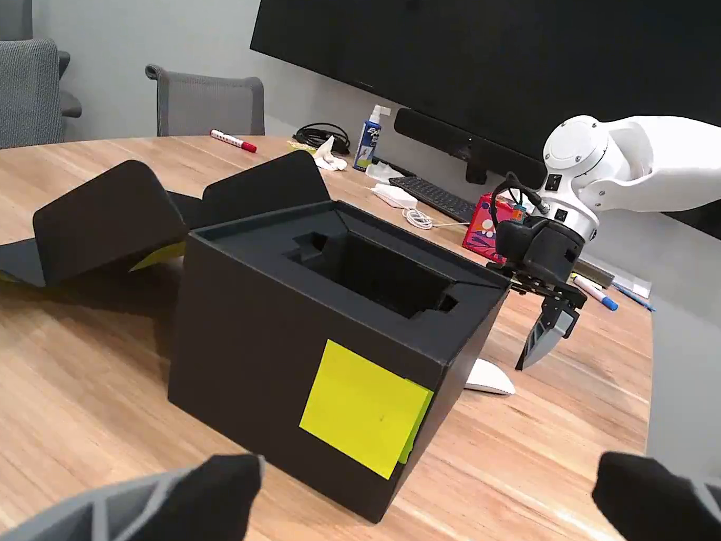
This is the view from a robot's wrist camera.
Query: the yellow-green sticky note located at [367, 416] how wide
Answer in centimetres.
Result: 8.1 centimeters.
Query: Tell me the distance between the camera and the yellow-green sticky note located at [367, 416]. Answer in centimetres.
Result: 34.8 centimeters.
